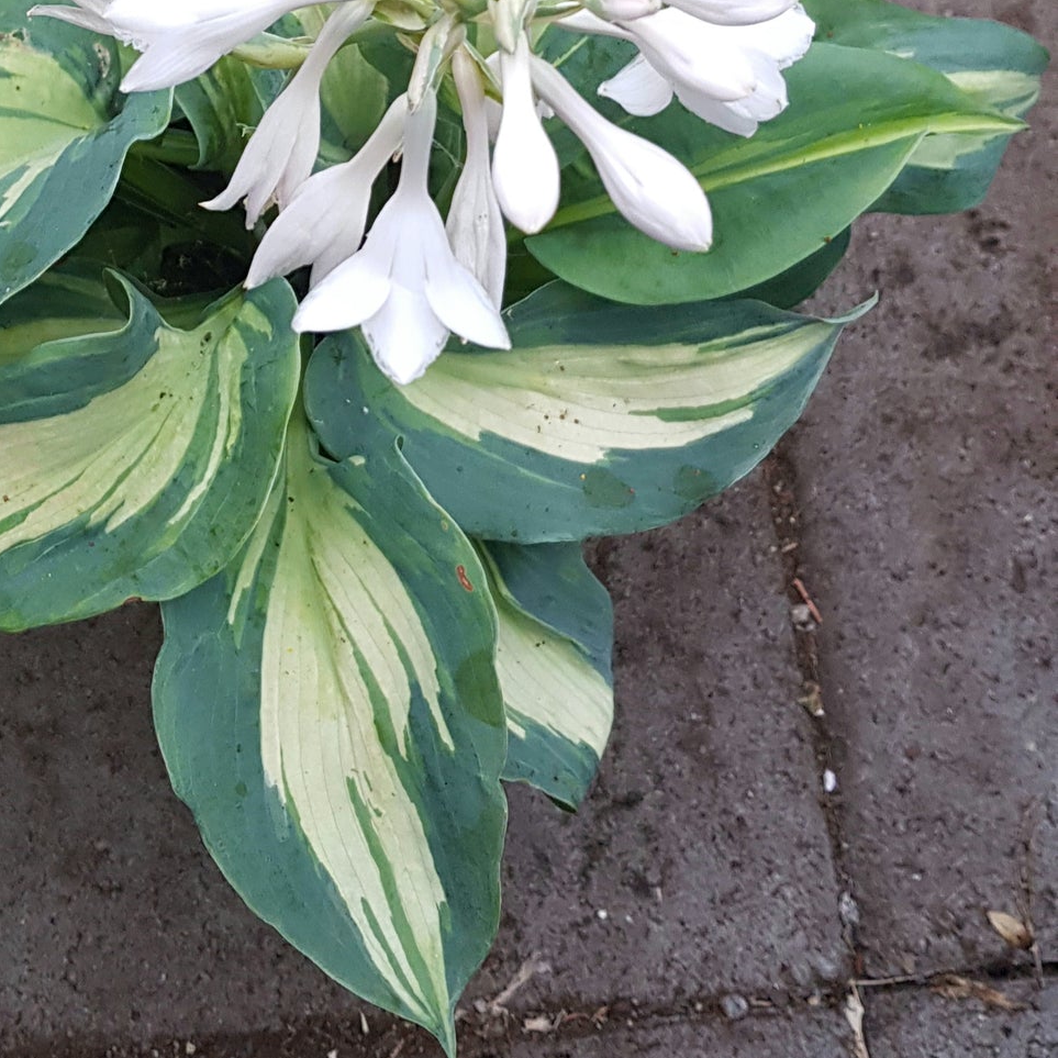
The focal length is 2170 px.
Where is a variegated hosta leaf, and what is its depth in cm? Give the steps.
Position in the image: (348, 728)
Edges: (297, 423), (400, 1015)
Size in the image = √((400 − 297)² + (1015 − 423)²) = 601 px
True size ≈ 13.9 cm
Distance = focal length × true size / size in the image = 2170 × 13.9 / 601 = 50.2 cm
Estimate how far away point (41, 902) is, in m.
0.653
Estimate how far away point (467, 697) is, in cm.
49.2
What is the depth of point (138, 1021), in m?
0.647
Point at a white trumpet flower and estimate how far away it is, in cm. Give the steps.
Position in the image: (408, 277)
Edges: (400, 386), (419, 103)
Size in the image = √((419 − 400)² + (386 − 103)²) = 284 px
True size ≈ 5.1 cm
Distance = focal length × true size / size in the image = 2170 × 5.1 / 284 = 39.0 cm
